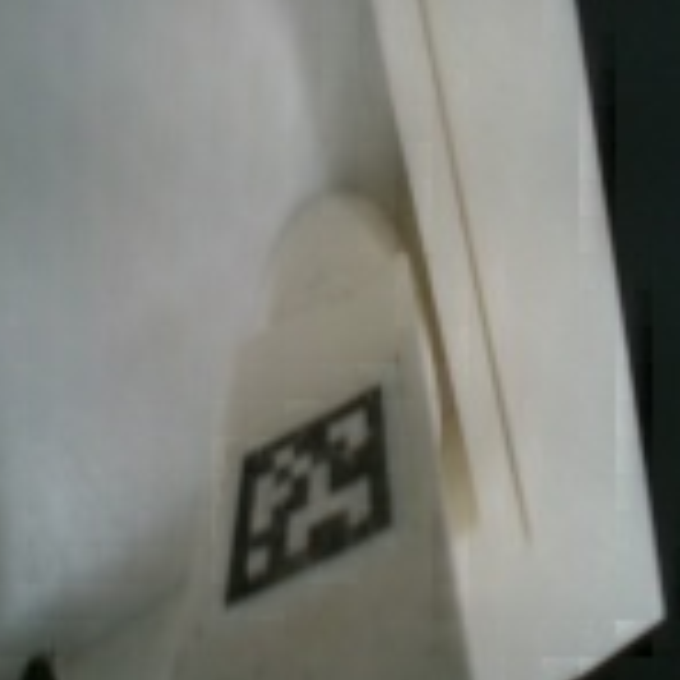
range the surface at (259, 402) to the tagged leg at (323, 484) - 0.8 inches
straight-line distance the surface at (273, 461) to the surface at (613, 493) - 2.7 inches
camera range to the tagged leg at (323, 484) - 3.6 inches
the surface at (204, 71) z-depth - 5.5 inches
depth to the surface at (613, 493) - 5.2 inches
